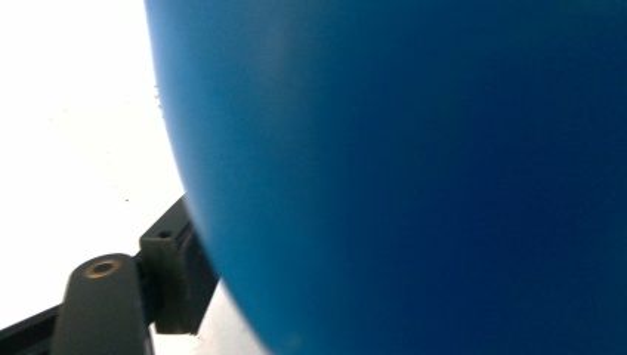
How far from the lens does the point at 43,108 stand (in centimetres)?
22.9

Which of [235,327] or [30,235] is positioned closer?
[235,327]

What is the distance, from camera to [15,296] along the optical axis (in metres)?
0.160

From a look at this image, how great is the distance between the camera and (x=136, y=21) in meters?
0.287

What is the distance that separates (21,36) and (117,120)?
14.8 cm

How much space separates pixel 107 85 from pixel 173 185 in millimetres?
115

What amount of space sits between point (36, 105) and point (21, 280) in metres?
0.134

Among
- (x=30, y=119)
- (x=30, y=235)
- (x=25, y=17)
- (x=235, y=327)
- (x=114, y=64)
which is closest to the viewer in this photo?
(x=235, y=327)

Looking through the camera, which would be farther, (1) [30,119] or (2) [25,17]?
(2) [25,17]

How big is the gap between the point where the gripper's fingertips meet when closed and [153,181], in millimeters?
136

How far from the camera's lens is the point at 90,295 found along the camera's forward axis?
0.062 metres

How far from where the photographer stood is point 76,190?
19.3 centimetres

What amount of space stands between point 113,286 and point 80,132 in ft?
0.655

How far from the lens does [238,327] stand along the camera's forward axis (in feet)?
0.502

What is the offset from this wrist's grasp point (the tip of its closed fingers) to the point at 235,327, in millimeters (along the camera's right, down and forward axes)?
(-46, 63, 41)

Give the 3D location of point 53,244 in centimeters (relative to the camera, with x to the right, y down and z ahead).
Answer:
(-14.2, 3.7, 17.5)

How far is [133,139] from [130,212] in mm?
56

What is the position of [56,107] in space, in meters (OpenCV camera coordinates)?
(-0.184, -0.051, 0.230)

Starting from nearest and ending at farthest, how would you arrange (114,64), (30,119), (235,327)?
1. (235,327)
2. (30,119)
3. (114,64)

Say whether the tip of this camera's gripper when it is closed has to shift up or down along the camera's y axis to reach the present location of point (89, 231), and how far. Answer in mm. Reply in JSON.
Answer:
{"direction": "down", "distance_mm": 22}

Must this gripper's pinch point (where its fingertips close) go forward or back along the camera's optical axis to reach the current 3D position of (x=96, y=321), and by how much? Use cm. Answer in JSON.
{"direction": "back", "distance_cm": 5.7}

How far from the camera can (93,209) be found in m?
0.186

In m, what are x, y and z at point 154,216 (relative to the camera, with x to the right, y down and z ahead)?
(-0.091, 0.022, 0.184)

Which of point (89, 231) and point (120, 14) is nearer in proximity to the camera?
point (89, 231)

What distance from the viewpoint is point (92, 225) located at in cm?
18.1

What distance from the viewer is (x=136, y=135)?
21.6cm

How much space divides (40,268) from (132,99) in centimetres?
12.5
